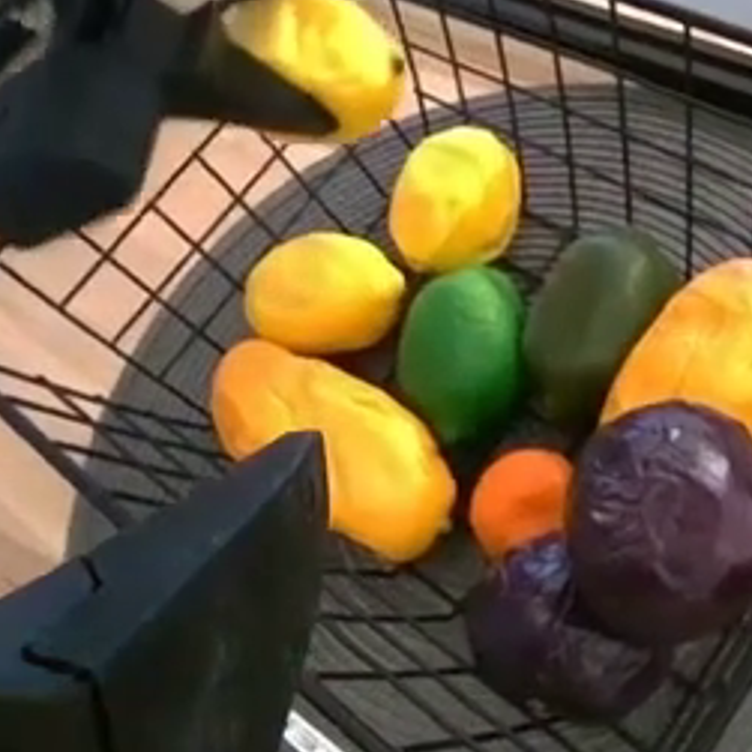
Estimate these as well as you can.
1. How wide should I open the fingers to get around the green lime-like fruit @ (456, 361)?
Just about 47 millimeters.
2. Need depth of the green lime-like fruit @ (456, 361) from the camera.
The depth is 359 millimeters.
